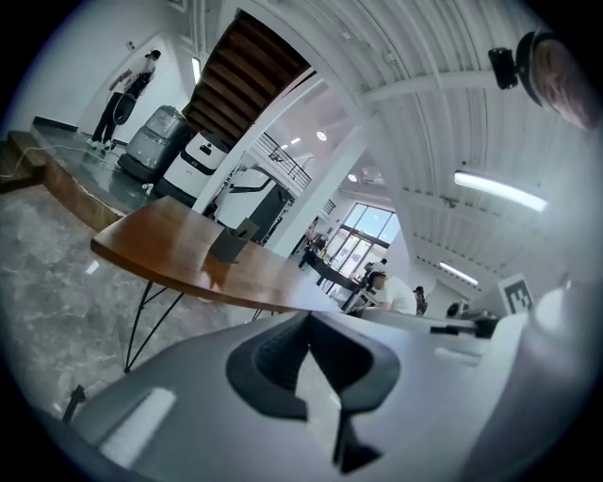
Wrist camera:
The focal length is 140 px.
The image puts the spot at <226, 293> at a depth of 0.32m.
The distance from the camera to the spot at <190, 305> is 0.91m.
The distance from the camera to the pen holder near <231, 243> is 0.44m.
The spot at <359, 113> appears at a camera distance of 1.34m.
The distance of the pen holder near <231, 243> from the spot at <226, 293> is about 0.18m.
